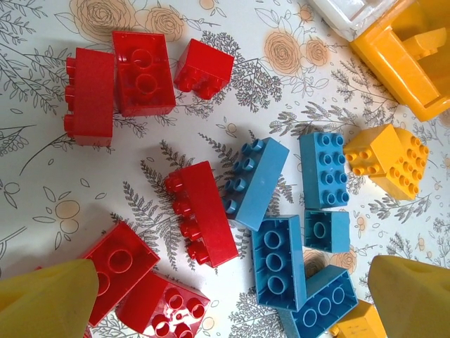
Where should a highlight box go to cover the chunky orange plastic block @ (x=368, y=155), right or left?
Right.
Cutting a strip off one side of this photo to lose the chunky orange plastic block @ (x=368, y=155) but keep the small blue plastic brick @ (x=278, y=264), which side should I cut, right or left?
Right.
If the screen darkens row by row starting at the top, which of the chunky orange plastic block @ (x=368, y=155) or the small blue plastic brick @ (x=278, y=264) goes dark first?
The chunky orange plastic block.
